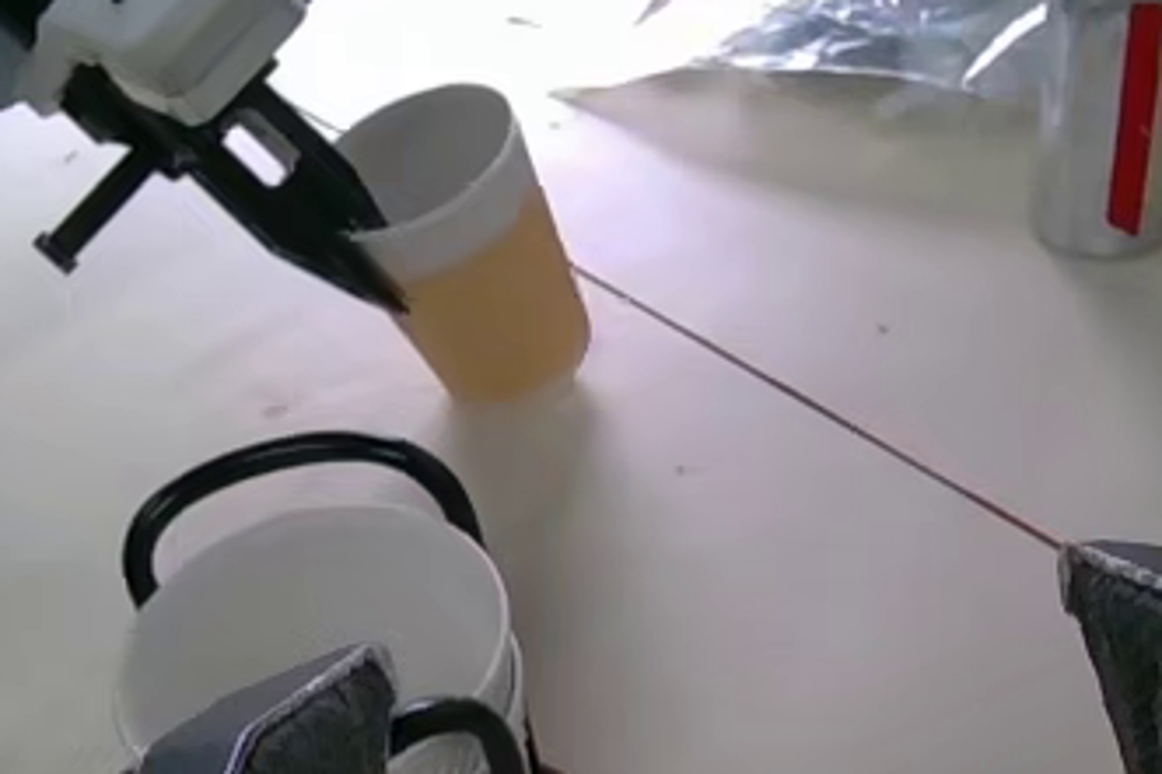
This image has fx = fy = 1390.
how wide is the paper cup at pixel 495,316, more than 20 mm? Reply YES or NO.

YES.

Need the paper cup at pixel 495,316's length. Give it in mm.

Probably 97 mm.

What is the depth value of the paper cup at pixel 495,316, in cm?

It's about 42.7 cm away.

